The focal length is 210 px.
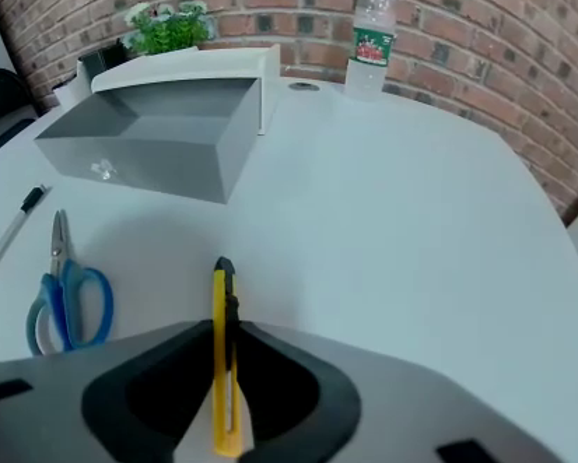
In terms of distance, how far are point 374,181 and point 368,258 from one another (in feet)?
0.291

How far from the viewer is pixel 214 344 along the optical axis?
98 mm

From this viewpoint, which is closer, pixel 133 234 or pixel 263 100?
pixel 133 234

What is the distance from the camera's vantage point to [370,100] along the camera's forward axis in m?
0.338

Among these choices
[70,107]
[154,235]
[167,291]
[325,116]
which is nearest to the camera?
[167,291]

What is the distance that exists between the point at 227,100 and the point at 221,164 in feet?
0.449

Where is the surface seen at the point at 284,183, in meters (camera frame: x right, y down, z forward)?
(-0.003, -0.042, 0.186)

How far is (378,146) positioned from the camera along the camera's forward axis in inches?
9.78

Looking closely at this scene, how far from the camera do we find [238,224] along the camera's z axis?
6.03 inches

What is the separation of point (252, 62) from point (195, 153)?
0.537 ft

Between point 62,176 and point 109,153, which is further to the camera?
point 62,176

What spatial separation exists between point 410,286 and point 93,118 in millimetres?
387

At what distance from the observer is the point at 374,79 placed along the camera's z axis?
0.307 metres

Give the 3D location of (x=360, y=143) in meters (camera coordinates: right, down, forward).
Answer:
(0.088, -0.103, 0.246)

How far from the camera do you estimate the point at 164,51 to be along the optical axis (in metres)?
0.280

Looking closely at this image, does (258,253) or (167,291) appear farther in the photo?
(258,253)

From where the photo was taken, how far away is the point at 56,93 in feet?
0.910

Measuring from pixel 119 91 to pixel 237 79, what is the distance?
17.8 cm

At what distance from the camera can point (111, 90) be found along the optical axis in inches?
7.40

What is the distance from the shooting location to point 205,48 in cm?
36.4

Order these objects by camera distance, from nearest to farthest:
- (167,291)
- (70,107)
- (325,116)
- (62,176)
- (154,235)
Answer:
(167,291) → (154,235) → (62,176) → (325,116) → (70,107)

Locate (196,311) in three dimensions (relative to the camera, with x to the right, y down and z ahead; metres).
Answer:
(-0.052, 0.048, 0.112)

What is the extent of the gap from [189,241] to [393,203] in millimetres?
175
